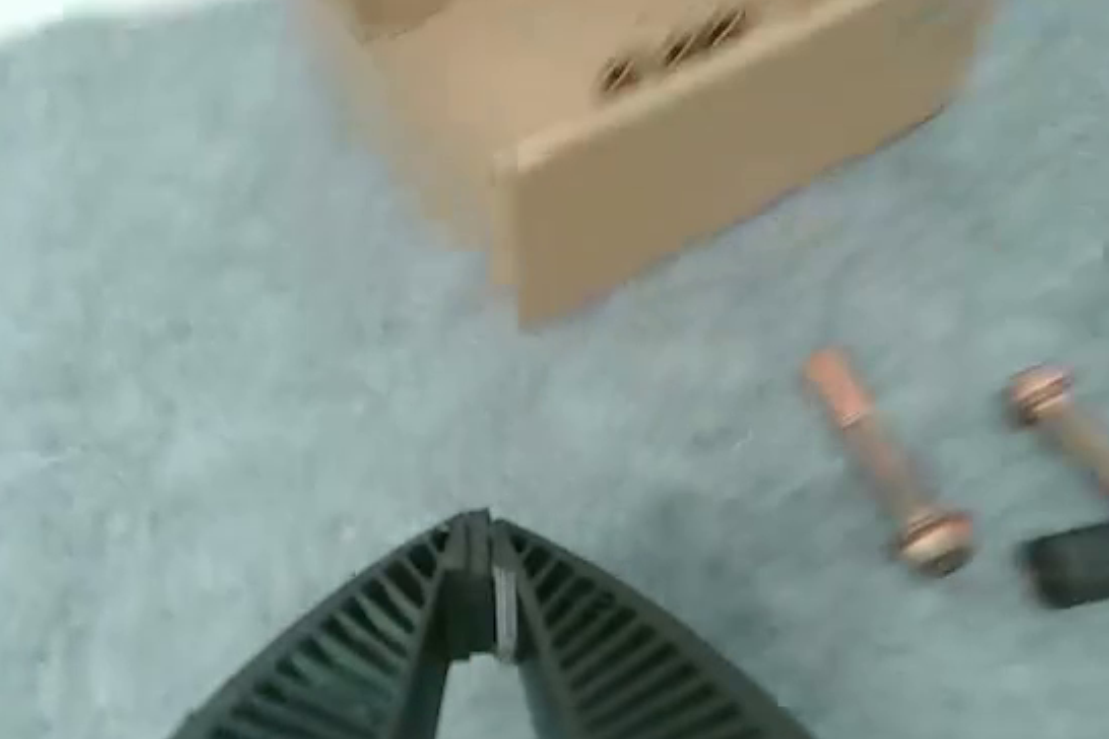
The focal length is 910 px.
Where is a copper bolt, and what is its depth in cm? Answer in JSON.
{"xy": [931, 545], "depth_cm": 23.1}
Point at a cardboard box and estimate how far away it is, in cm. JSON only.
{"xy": [472, 15], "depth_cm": 40.5}
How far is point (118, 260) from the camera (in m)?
0.327
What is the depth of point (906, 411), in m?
0.271
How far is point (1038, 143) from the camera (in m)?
0.336
